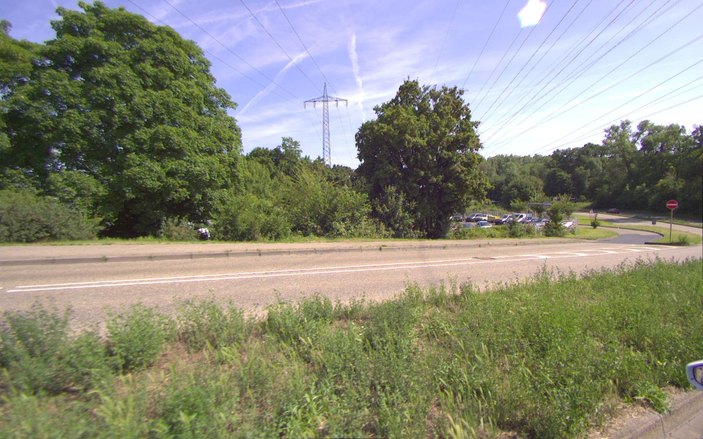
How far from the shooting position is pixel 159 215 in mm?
14854

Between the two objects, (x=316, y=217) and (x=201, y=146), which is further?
(x=316, y=217)

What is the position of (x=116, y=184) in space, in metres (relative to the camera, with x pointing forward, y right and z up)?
(13.87, -9.14, 1.38)

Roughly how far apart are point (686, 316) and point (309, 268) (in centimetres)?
601

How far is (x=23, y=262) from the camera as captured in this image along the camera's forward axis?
759cm

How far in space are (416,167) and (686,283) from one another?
17024mm

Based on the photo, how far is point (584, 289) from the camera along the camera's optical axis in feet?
17.1

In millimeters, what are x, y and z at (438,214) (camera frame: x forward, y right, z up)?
(24247, 5684, 473)

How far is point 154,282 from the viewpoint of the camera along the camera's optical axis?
568 centimetres

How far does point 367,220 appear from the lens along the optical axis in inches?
793

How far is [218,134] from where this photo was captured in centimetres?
1688

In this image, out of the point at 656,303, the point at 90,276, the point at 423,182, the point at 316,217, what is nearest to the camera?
the point at 656,303

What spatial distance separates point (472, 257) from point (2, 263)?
11.5 m

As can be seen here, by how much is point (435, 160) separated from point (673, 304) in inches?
785

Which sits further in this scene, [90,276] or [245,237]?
[245,237]

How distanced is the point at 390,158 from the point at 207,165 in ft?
37.0

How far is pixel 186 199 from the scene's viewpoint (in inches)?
637

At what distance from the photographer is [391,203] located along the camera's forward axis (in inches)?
829

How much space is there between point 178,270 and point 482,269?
21.0 feet

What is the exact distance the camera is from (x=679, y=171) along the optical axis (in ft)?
252

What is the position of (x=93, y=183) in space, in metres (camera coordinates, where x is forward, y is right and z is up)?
(13.57, -9.82, 1.41)

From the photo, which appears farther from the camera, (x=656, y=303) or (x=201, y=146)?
(x=201, y=146)

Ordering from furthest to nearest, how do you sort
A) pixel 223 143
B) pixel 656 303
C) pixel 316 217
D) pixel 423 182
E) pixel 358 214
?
pixel 423 182 > pixel 358 214 > pixel 316 217 > pixel 223 143 > pixel 656 303
